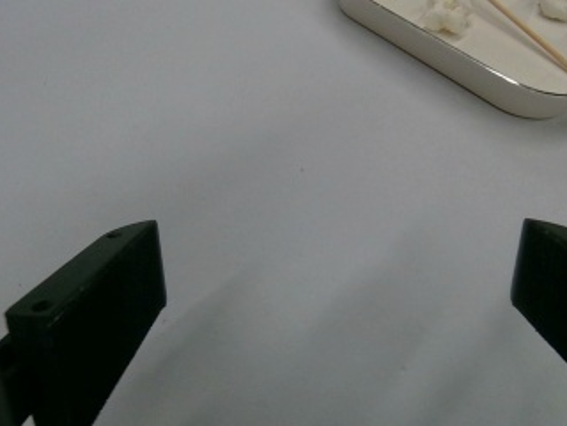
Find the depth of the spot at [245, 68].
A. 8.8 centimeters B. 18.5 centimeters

B. 18.5 centimeters

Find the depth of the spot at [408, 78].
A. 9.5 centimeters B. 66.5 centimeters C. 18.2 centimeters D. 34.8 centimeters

C. 18.2 centimeters

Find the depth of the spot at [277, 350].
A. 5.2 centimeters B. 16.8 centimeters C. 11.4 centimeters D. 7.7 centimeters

C. 11.4 centimeters

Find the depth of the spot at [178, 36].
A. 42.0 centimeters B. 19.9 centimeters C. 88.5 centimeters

B. 19.9 centimeters

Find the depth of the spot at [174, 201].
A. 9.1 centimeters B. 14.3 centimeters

B. 14.3 centimeters

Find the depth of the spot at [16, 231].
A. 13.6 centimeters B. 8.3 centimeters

A. 13.6 centimeters

